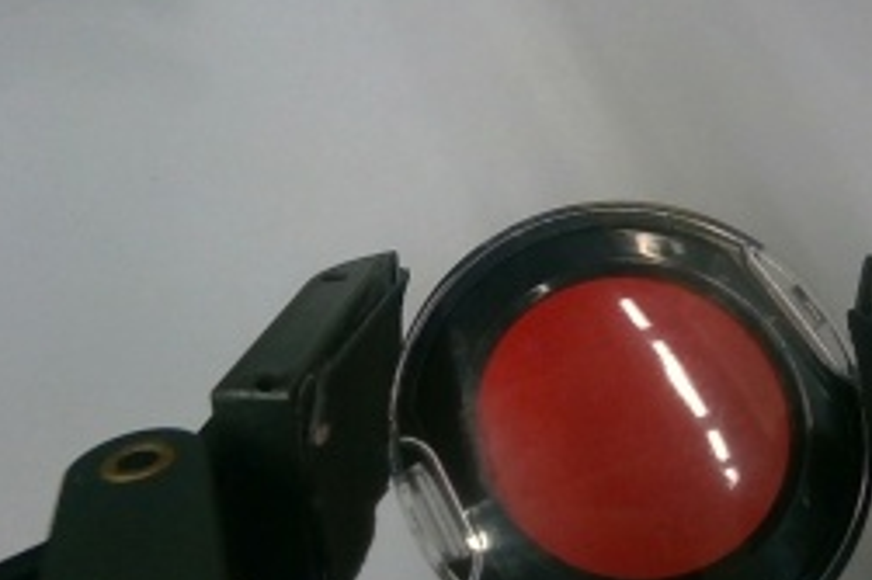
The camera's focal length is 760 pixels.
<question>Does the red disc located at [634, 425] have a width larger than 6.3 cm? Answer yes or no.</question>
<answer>no</answer>
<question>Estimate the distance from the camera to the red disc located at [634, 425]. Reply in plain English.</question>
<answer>I'd say 8 cm.</answer>
